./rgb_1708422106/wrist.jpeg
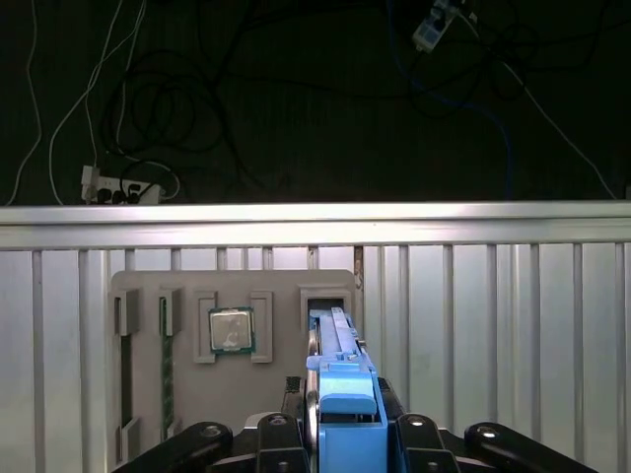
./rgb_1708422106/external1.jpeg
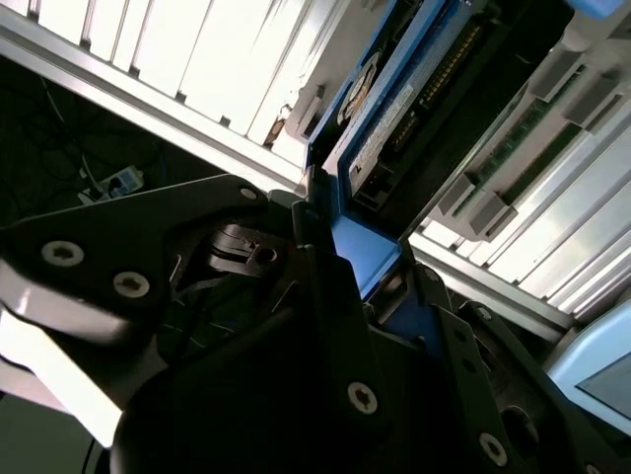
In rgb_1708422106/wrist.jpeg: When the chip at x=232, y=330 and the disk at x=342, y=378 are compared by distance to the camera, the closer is the disk.
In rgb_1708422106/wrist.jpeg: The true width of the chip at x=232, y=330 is 3.6 cm.
